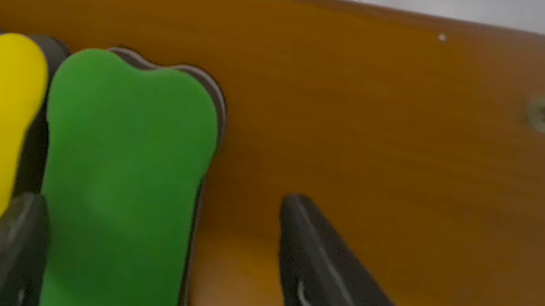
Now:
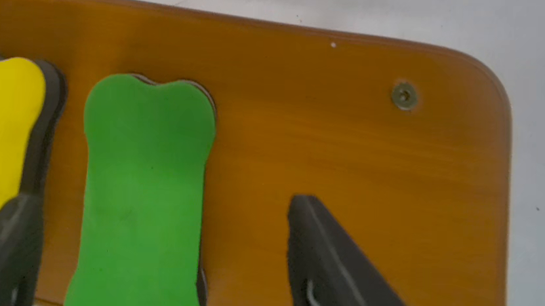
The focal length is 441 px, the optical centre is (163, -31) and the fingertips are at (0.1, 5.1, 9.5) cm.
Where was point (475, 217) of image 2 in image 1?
out of view
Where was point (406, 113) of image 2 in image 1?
out of view
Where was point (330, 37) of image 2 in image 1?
[439, 26]
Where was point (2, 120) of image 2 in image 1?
out of view
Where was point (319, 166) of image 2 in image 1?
[408, 199]
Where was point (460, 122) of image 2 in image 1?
out of view
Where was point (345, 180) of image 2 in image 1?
[443, 218]
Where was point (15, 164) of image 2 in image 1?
[5, 172]
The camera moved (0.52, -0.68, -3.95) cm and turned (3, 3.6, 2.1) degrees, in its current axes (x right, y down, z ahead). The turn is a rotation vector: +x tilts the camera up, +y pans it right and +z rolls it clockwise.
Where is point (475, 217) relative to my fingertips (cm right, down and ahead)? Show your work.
Match in image 1: out of view, so can't triangulate
Depth ≈ 13.0 cm
Right of the camera ≈ 9.3 cm
Down from the camera ≈ 6.8 cm
Offset = (right, down, depth) − fingertips = (9.3, 6.8, 13.0) − (0.1, 5.1, 9.5) = (9.2, 1.7, 3.5) cm
Between the fingers? no
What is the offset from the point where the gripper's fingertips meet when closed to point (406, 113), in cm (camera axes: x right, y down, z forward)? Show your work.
Match in image 1: out of view, so can't triangulate
Depth ≈ 13.6 cm
Right of the camera ≈ 7.5 cm
Down from the camera ≈ 4.2 cm
Offset = (right, down, depth) − fingertips = (7.5, 4.2, 13.6) − (0.1, 5.1, 9.5) = (7.4, -0.9, 4.1) cm
Between the fingers? no
